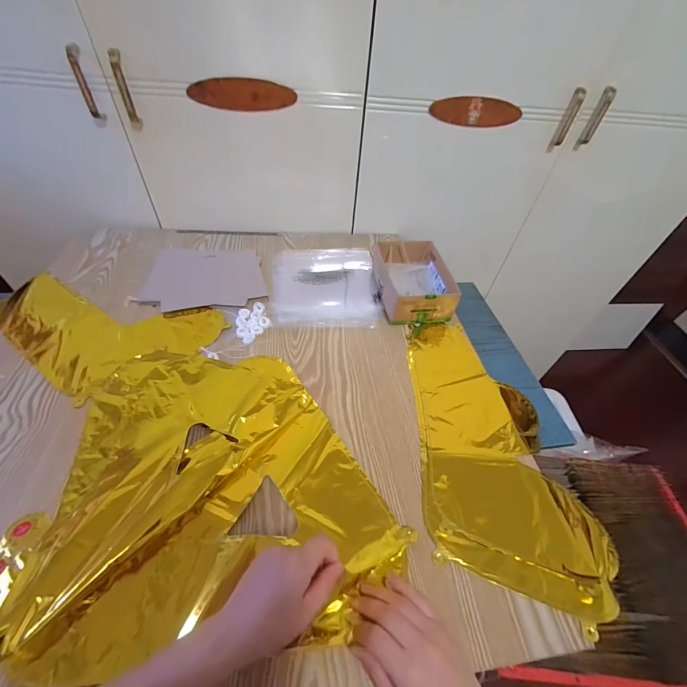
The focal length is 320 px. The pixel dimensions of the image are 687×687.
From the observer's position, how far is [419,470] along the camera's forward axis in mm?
427

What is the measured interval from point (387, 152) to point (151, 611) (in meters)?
0.86

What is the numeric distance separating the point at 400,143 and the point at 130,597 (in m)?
0.87

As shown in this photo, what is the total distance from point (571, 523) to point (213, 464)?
1.453 feet

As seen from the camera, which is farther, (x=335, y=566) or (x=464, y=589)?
(x=464, y=589)

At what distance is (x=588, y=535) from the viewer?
0.38 metres

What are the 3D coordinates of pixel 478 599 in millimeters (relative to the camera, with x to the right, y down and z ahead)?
(143, 271, 340)

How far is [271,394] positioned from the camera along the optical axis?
0.47 meters

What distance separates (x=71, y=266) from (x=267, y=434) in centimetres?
56.5

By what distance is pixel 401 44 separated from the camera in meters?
0.59

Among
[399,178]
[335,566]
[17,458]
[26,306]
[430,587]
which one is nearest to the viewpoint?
[335,566]

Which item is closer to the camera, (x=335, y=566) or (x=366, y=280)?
(x=335, y=566)

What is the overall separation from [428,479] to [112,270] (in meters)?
0.72

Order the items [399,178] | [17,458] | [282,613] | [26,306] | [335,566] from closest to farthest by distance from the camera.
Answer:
[282,613], [335,566], [17,458], [26,306], [399,178]

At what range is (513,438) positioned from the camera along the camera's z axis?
470 millimetres

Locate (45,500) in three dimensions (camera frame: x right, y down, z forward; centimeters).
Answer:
(-34.4, 18.1, 37.1)

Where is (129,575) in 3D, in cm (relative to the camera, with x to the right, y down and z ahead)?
(-22.6, 24.6, 34.0)

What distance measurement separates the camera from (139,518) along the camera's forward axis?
346mm

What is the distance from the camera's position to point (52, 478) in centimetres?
38.8

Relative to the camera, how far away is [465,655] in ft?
1.01

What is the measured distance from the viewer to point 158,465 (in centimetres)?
38.7

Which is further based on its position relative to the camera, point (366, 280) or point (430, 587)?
point (366, 280)

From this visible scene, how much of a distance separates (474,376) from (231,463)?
0.39 m
